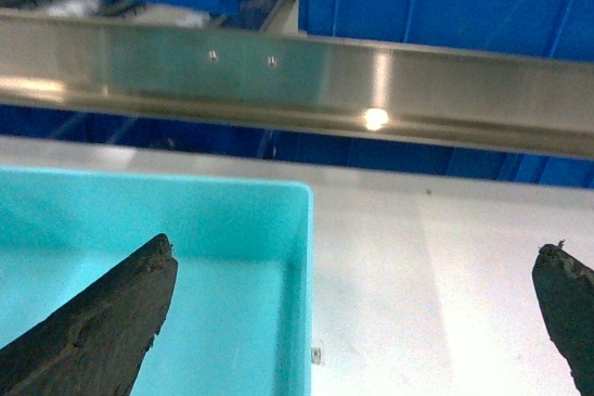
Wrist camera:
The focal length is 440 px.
The depth of the turquoise bin is 0.384 m.
To center on the turquoise bin, the arm must translate left.
